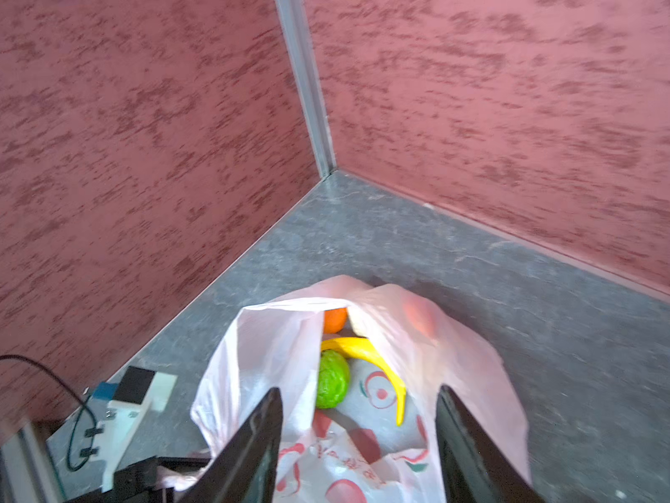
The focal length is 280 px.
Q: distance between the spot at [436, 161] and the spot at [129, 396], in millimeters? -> Looks like 560mm.
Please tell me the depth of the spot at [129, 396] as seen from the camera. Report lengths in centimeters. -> I'd say 28.3cm.
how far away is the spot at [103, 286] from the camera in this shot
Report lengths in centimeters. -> Around 49.6cm.
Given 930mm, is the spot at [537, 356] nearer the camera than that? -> Yes.
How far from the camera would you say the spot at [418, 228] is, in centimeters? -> Close to 57.8cm.
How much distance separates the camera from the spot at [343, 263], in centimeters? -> Around 56.0cm.
